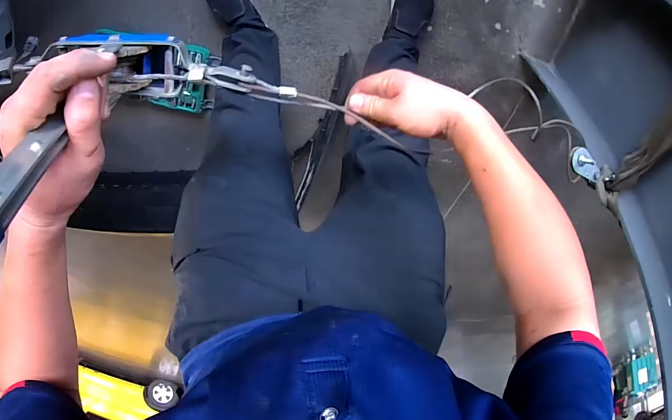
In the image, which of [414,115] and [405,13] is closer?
[414,115]

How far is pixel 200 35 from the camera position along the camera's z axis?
36.78 inches

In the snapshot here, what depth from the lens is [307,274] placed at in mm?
468

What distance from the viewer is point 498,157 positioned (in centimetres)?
33.8

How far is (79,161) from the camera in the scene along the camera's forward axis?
0.602 feet

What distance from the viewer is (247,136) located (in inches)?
24.42

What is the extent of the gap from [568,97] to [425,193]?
1.729ft

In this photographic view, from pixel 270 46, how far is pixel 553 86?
73.0 cm

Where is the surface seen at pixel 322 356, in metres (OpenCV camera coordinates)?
(-0.006, 0.090, 0.209)

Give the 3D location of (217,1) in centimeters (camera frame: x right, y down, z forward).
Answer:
(-27.2, -51.7, 74.9)

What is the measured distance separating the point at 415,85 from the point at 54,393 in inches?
18.63

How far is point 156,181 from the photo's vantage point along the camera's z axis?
1365 millimetres

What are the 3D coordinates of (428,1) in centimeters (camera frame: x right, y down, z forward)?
(25.7, -51.8, 79.0)

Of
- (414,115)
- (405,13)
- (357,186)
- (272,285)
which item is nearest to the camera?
(414,115)

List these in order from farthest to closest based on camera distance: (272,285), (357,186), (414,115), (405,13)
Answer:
1. (405,13)
2. (357,186)
3. (272,285)
4. (414,115)

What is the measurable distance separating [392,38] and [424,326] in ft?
2.214

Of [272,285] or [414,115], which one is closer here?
[414,115]

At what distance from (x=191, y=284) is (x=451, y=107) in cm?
40.4

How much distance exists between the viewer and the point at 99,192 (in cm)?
132.9

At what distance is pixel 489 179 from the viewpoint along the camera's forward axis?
1.126ft

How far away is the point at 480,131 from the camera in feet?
1.143

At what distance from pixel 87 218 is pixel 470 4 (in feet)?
5.616
